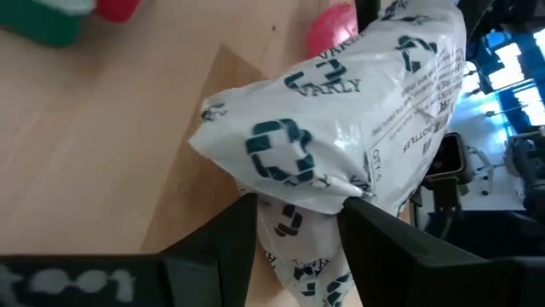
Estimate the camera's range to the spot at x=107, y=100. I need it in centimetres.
11.6

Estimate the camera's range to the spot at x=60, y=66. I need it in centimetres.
10.8

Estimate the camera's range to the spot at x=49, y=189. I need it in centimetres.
9.5

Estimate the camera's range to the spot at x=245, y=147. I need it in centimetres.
8.6

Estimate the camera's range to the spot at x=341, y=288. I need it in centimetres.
11.6

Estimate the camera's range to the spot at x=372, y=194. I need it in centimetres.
10.5

